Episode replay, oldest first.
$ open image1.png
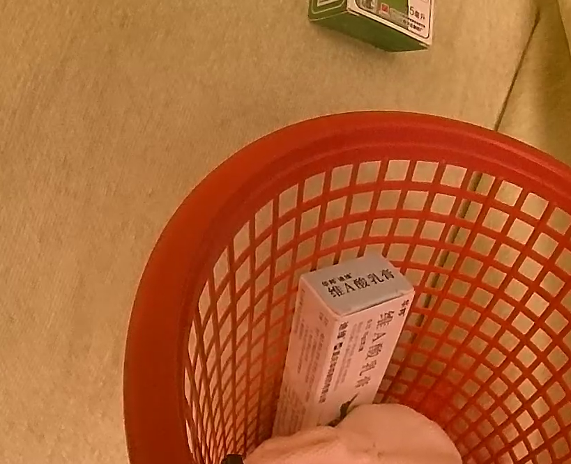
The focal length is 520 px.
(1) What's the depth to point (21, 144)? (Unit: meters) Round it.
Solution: 0.18 meters
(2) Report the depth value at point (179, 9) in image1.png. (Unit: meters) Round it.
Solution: 0.21 meters
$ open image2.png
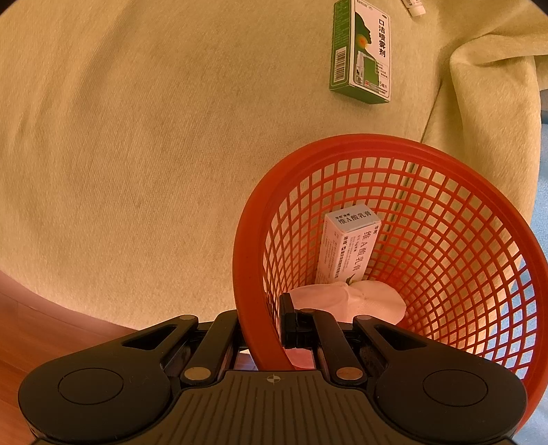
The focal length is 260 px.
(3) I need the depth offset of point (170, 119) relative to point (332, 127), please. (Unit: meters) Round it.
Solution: -0.06 meters
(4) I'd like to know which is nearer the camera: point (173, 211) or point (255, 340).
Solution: point (255, 340)
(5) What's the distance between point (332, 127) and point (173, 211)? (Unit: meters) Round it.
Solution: 0.17 meters
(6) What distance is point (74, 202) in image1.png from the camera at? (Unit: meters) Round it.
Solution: 0.19 meters
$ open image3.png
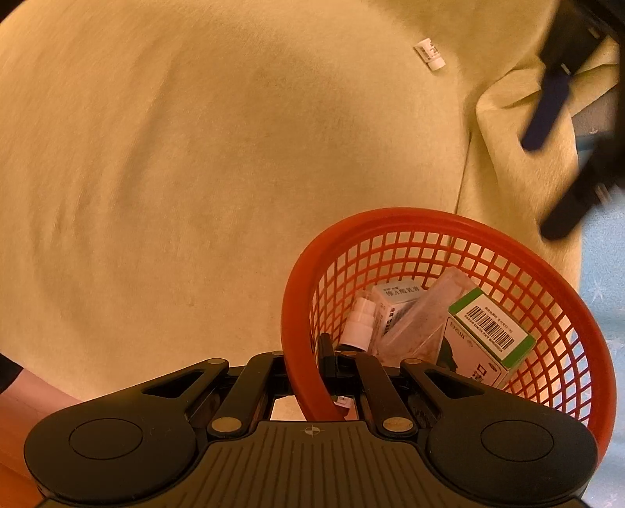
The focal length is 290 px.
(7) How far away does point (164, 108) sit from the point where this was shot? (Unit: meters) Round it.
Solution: 0.19 meters
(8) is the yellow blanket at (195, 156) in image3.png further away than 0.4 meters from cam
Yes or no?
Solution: no
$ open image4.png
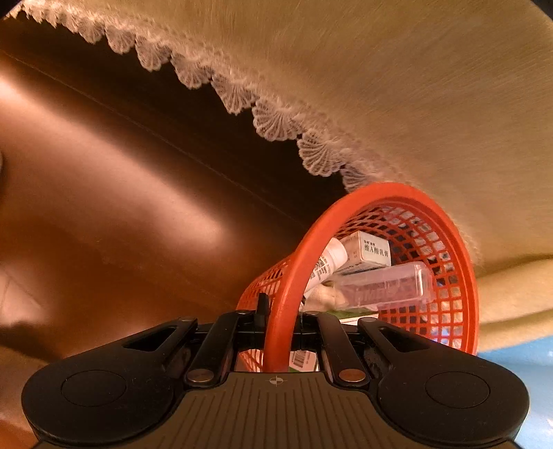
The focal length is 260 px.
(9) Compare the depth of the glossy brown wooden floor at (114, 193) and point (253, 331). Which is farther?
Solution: the glossy brown wooden floor at (114, 193)
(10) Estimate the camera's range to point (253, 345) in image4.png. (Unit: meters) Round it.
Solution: 0.09 meters
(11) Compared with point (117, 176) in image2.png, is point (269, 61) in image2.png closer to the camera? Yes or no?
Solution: no
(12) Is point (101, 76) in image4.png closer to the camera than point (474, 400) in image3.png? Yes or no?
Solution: no
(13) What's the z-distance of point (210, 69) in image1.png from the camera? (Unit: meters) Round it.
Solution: 0.22 meters
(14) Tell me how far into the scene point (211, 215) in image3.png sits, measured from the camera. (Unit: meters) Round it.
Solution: 0.21 meters
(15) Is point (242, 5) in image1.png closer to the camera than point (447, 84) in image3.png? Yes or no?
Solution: yes
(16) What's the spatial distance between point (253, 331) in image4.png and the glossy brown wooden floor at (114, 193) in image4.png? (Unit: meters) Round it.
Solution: 0.17 meters
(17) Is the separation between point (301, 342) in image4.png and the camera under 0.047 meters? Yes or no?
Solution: no
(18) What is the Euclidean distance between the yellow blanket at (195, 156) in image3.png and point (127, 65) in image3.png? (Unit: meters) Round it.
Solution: 0.13 meters
